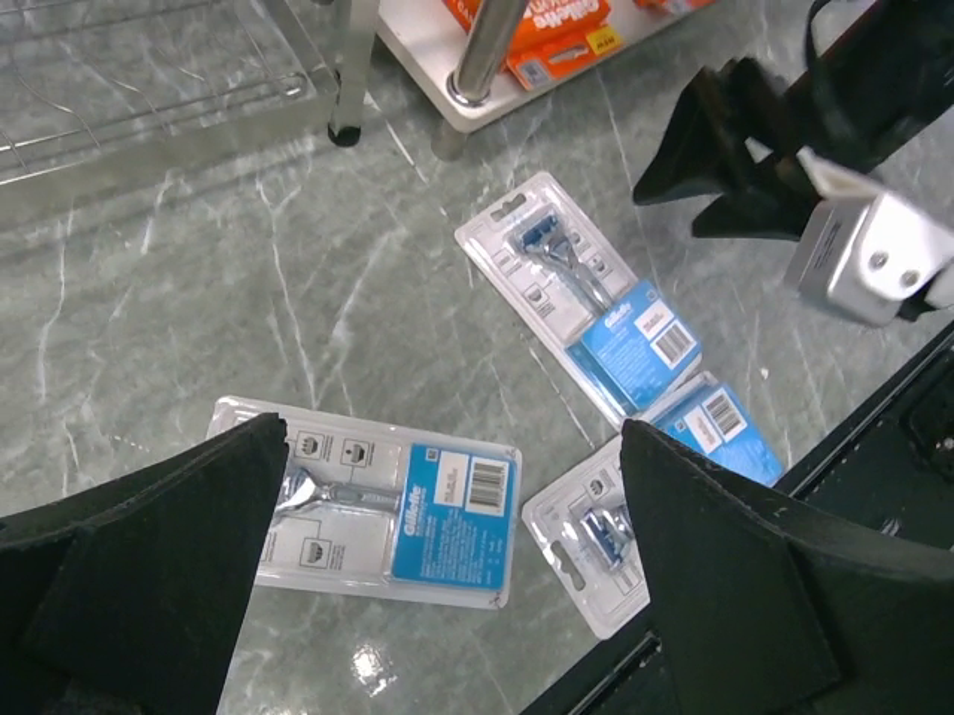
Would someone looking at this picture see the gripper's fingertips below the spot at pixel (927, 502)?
no
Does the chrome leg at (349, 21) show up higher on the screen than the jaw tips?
yes
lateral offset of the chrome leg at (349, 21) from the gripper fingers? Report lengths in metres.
0.068 m left
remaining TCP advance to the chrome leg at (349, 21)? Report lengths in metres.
0.271 m
